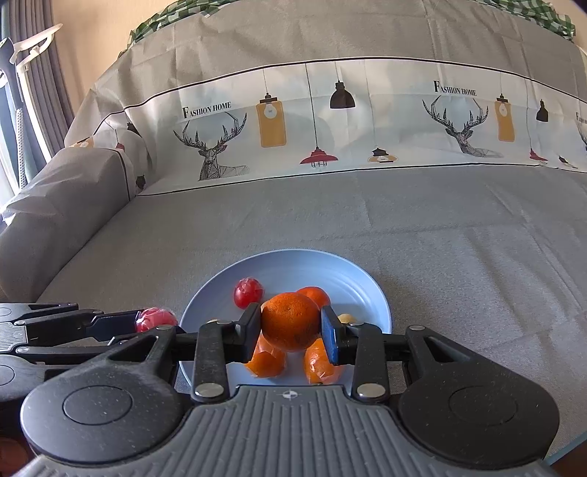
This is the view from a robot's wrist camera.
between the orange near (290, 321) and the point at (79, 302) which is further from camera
The point at (79, 302)
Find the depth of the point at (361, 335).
9.1 cm
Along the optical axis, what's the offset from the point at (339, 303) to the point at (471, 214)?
8.5 cm
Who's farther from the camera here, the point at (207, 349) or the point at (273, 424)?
The point at (207, 349)
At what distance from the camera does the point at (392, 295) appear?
27.2 cm
